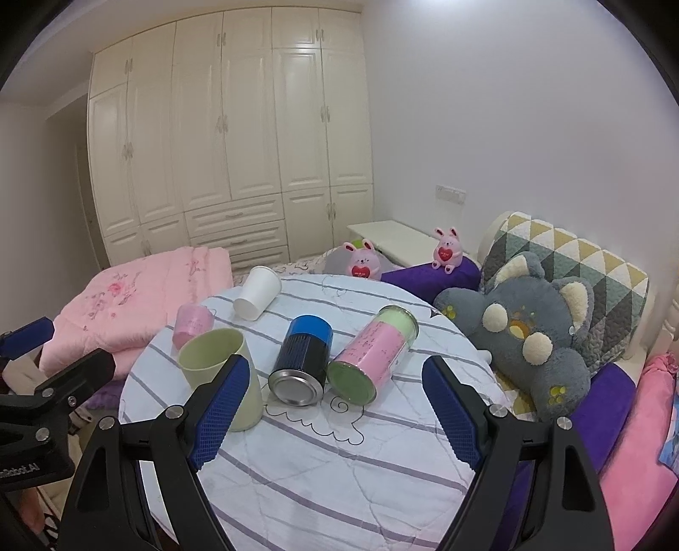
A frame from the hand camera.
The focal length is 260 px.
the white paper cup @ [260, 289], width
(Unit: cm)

5.9cm

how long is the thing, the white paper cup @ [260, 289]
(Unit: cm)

10.5cm

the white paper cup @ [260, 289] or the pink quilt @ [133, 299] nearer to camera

The white paper cup

